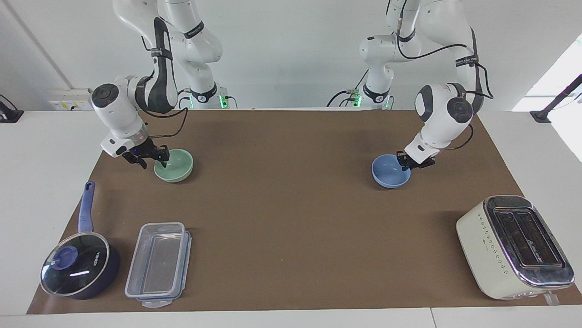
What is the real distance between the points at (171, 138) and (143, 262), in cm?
49.5
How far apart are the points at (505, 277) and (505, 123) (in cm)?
80.7
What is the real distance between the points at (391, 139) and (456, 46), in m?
0.432
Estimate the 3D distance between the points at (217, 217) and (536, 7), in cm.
200.5
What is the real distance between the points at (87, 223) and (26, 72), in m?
1.563
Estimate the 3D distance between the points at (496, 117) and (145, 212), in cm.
150.3
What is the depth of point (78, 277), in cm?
79.9
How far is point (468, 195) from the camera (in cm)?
101.6
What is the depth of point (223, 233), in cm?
91.3
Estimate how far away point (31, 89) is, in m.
1.822
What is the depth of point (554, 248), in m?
0.724
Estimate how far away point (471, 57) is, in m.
0.780
